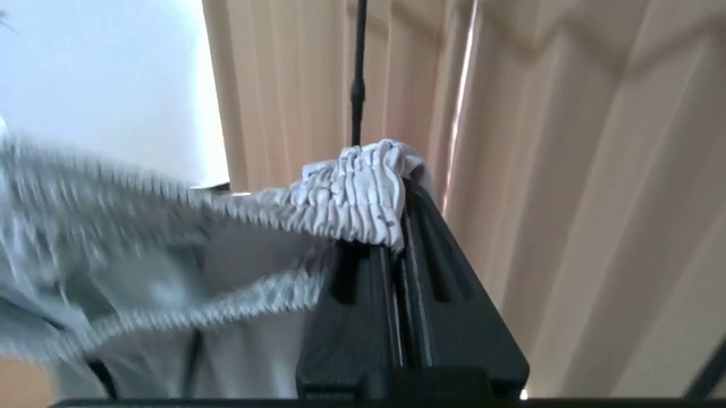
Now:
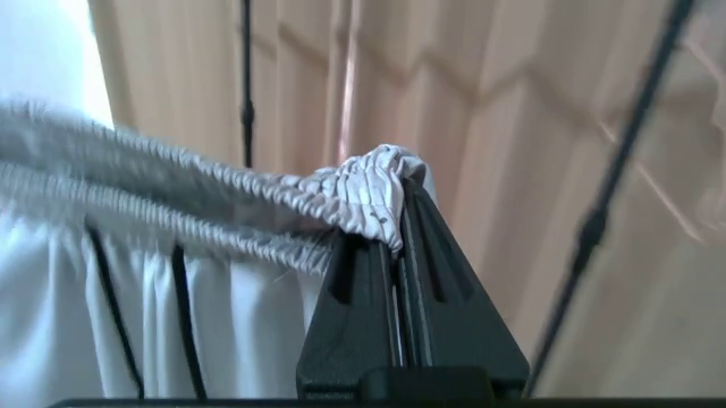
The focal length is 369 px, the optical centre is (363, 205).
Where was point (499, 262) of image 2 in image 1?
[641, 256]
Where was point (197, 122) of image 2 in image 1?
[301, 104]
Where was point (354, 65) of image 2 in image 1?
[475, 35]
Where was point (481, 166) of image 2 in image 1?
[627, 146]
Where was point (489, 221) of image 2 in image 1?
[633, 210]
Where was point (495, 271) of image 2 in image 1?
[633, 266]
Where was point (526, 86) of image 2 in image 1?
[705, 48]
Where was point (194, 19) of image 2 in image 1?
[301, 1]
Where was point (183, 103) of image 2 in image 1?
[288, 85]
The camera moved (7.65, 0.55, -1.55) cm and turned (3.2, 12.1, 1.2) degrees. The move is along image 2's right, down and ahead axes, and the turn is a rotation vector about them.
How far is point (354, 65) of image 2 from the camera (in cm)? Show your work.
Match in image 1: (475, 35)
Lens distortion: small
With the camera's turn undone = (475, 35) rotated by (-3.2, -12.1, -1.2) degrees = (389, 64)
Parallax in x = 389 − 354 = 35 px
Pixels from centre = 389 − 363 = 26 px
Depth = (focal length × move right − pixels from centre × move ahead) / parallax = (369 × 7.65 − 26 × (-1.55)) / 35 = (2822.85 − (-40.3)) / 35 = 2863.15 / 35 = 81.8 cm
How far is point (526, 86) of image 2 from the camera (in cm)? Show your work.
Match in image 1: (705, 48)
Lens distortion: small
With the camera's turn undone = (705, 48) rotated by (-3.2, -12.1, -1.2) degrees = (575, 87)
Parallax in x = 575 − 526 = 49 px
Pixels from centre = 575 − 363 = 212 px
Depth = (focal length × move right − pixels from centre × move ahead) / parallax = (369 × 7.65 − 212 × (-1.55)) / 49 = (2822.85 − (-328.6)) / 49 = 3151.45 / 49 = 64.3 cm
